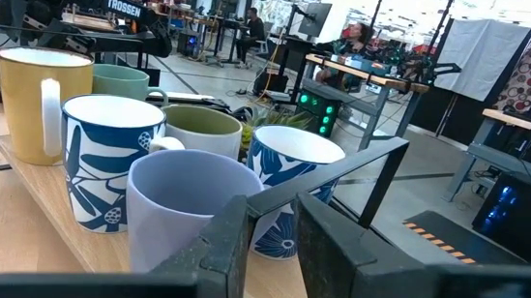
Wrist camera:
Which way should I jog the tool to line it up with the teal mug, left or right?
left
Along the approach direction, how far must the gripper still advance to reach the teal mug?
30.4 cm
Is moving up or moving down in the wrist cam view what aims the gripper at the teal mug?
up
